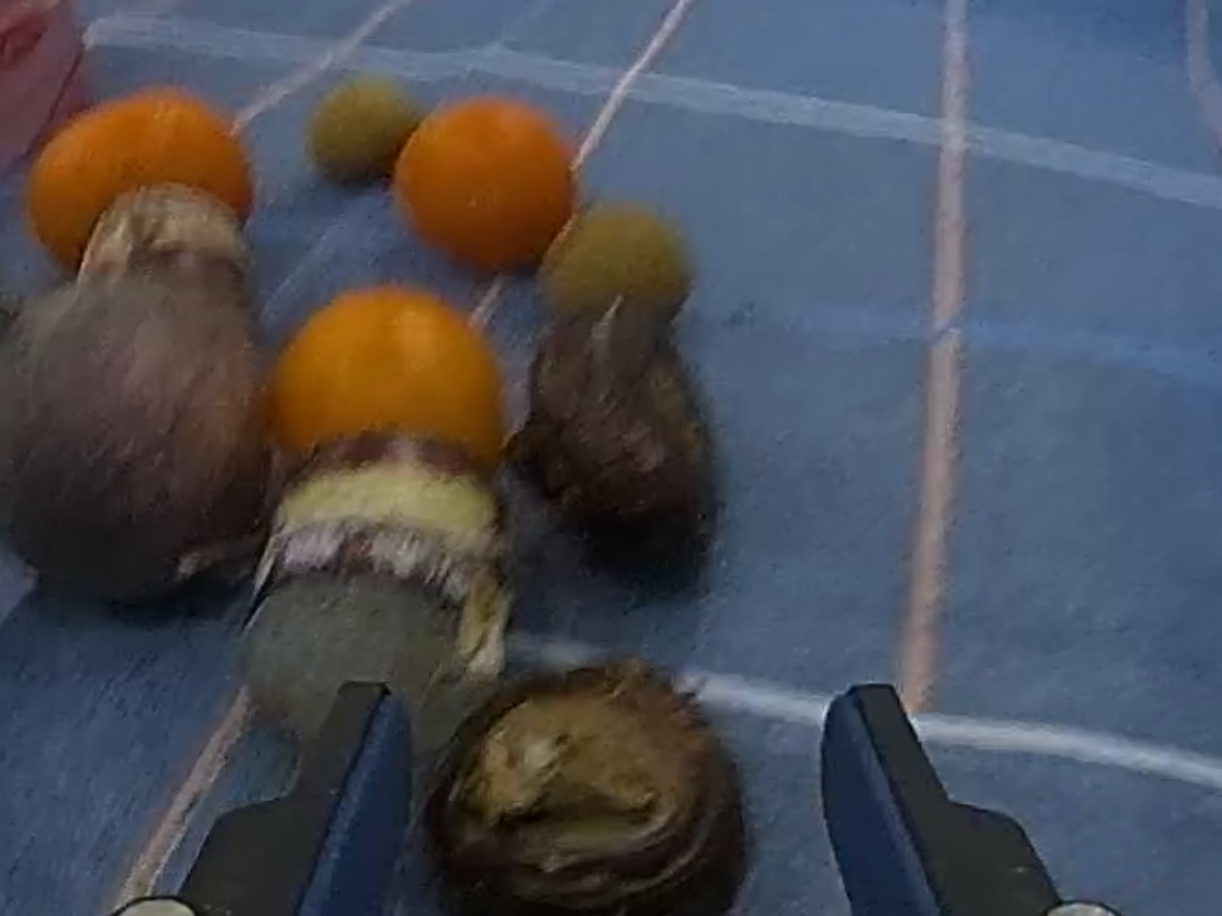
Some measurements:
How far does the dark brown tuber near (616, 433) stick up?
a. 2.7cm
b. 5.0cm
a
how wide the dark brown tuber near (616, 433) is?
2.7cm
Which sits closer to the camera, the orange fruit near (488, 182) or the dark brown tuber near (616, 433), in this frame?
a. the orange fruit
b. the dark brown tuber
b
